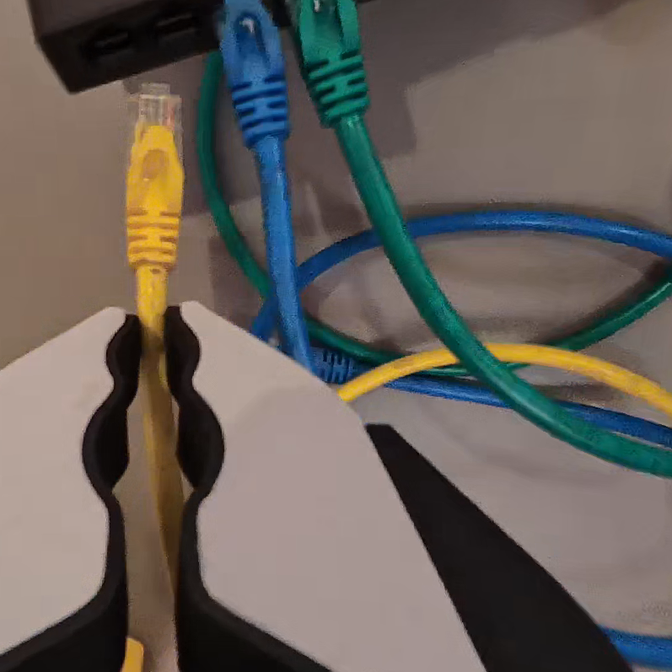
Question: Which one is closer up, point column 269, row 16 or point column 617, row 531?
Answer: The nearer one is point column 269, row 16.

Question: Which one is closer up, point column 448, row 92 or point column 87, row 80?
Answer: The nearer one is point column 87, row 80.

Question: Which one is closer up, point column 536, row 530 or point column 56, row 156?
Answer: The nearer one is point column 56, row 156.

Question: camera to point column 326, row 328 distance pls
(in meters)
Answer: It's 0.242 metres away.

Question: Measure the straight-line distance from point column 56, row 156 to point column 617, row 531. (in meters)
Answer: Best guess: 0.237 metres.

Question: distance point column 536, row 530 and point column 269, row 16
(in meters)
Answer: Just about 0.203 metres.

Question: How far does point column 326, row 328 sit from point column 87, row 80 (meters)?
Answer: My estimate is 0.123 metres.

